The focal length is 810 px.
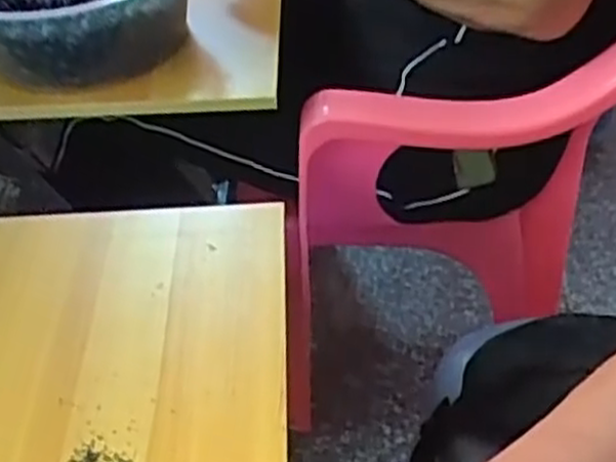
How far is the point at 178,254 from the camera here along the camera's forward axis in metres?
0.543

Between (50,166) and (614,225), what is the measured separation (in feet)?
2.754

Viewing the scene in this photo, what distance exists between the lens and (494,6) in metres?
0.701

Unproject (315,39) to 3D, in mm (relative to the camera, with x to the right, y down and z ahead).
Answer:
(8, -218, 917)

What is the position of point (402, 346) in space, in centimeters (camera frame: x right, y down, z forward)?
(13.0, 15.9, 113.2)

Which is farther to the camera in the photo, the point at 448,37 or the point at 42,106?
the point at 448,37

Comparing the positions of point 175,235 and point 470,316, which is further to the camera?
point 470,316

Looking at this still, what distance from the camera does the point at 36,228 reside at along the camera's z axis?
0.574 meters

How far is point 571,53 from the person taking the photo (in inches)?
30.30

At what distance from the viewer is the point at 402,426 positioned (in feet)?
3.467

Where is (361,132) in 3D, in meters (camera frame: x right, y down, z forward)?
(0.048, -0.088, 0.723)

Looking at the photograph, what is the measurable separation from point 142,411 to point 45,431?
5.4cm

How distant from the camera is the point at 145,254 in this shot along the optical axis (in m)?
0.548

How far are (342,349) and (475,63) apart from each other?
46.0 centimetres

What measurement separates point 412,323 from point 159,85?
0.615 metres

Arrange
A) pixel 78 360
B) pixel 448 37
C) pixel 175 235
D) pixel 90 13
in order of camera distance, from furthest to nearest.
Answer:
pixel 448 37 → pixel 90 13 → pixel 175 235 → pixel 78 360

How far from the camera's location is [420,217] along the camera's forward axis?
858 mm

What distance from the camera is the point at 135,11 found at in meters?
0.666

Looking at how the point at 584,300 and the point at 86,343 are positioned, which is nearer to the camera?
the point at 86,343

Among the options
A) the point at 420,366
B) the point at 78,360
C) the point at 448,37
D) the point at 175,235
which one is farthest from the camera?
the point at 420,366

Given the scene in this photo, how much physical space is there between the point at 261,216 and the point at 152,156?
2.092 ft

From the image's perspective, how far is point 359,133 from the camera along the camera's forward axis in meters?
0.724

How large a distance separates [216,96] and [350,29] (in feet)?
0.831
